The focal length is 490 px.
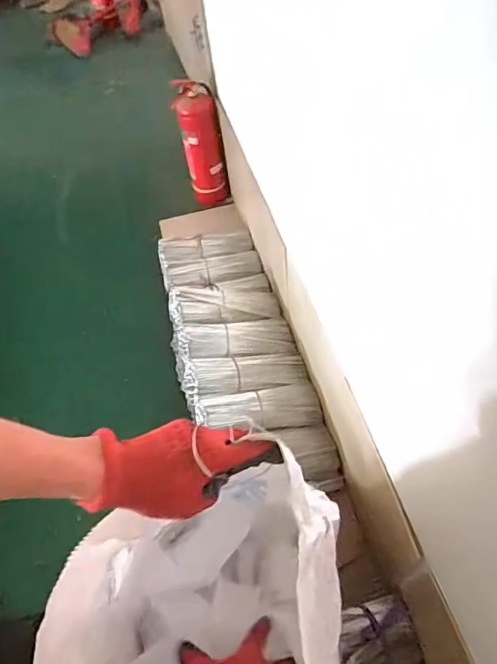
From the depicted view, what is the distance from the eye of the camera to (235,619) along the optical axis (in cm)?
62.9

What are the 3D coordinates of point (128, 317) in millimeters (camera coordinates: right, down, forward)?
(-483, -60, 1957)

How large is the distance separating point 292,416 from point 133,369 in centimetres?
90.3

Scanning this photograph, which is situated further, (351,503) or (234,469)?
(351,503)

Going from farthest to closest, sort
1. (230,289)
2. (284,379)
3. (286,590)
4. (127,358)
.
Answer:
(127,358) → (230,289) → (284,379) → (286,590)

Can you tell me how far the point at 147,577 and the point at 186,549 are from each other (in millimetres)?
64

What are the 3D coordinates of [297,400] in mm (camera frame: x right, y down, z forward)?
(125, 176, 1241)

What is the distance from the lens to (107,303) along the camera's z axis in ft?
6.482

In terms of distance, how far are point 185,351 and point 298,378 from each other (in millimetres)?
309

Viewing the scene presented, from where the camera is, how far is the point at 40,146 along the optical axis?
2062 millimetres

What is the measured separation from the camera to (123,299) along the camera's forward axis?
196.5 cm

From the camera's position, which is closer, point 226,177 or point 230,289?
point 230,289

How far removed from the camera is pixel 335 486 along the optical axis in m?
1.147

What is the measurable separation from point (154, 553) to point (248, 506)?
15.2cm

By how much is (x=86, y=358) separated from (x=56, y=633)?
160.4 cm

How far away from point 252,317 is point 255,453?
37.99 inches

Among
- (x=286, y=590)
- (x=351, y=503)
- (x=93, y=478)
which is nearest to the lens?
(x=93, y=478)

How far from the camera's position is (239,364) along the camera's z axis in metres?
1.289

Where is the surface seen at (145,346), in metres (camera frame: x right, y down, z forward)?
(-0.410, 0.059, 1.930)

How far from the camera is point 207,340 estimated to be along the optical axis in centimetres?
131.8

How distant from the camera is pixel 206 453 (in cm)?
41.5

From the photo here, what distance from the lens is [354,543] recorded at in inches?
43.58

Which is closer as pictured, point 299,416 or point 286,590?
point 286,590
